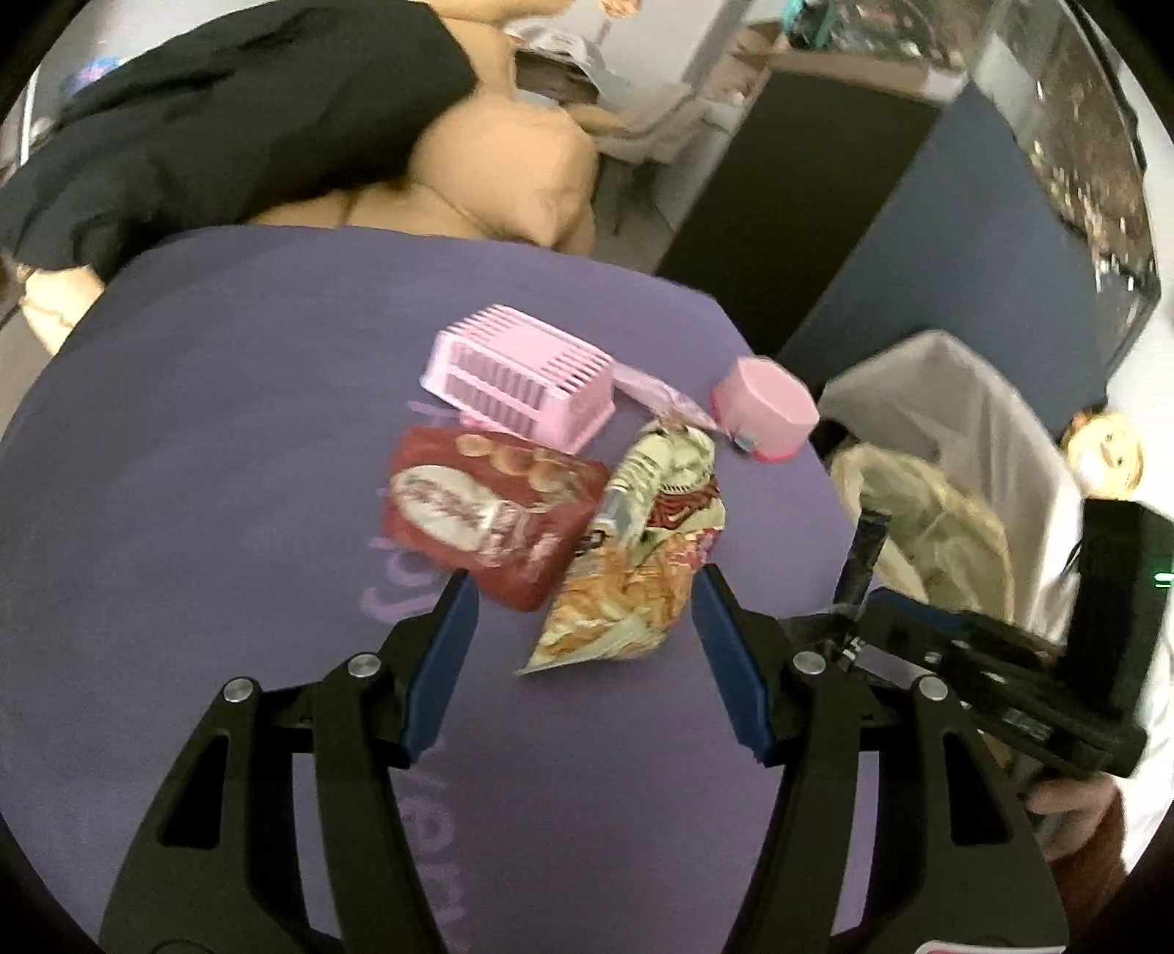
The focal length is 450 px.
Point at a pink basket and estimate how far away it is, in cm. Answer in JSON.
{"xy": [519, 376], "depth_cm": 18.4}
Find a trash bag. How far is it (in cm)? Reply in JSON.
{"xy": [947, 555], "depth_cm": 32.5}
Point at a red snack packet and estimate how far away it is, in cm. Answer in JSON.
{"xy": [503, 508], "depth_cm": 15.7}
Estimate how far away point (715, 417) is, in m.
0.273
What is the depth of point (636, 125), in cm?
163.1
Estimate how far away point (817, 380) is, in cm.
47.5
